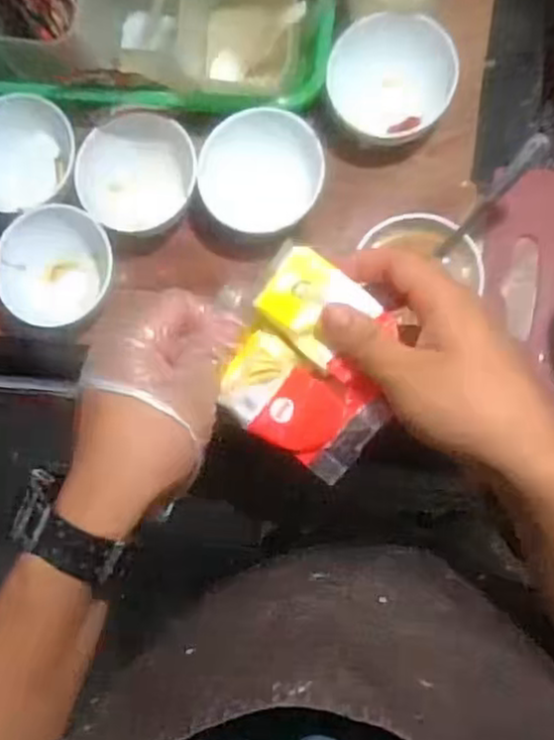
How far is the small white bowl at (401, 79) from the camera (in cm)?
56.1
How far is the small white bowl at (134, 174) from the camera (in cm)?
57.2
